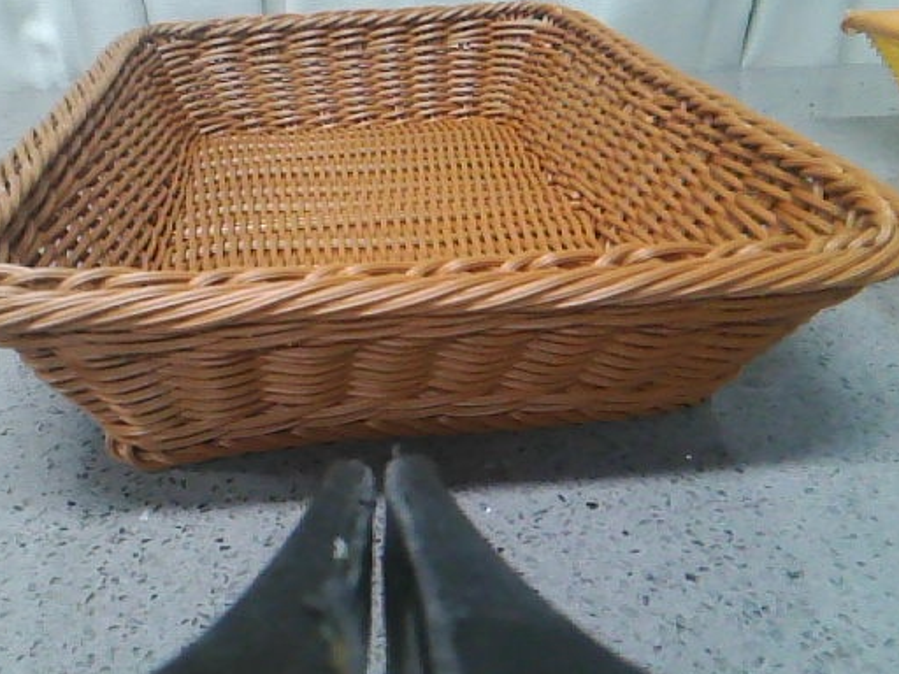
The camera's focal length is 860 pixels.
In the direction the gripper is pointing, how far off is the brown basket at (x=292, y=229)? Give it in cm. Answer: 24.6 cm
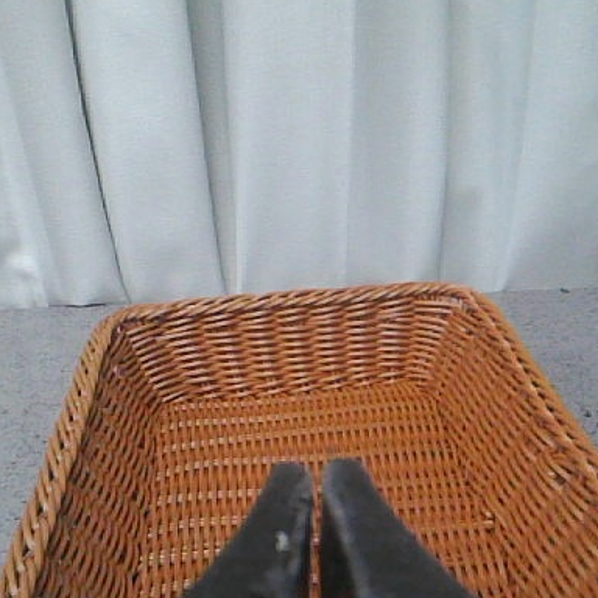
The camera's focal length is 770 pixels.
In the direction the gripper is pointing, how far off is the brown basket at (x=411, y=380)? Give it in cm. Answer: 35.1 cm
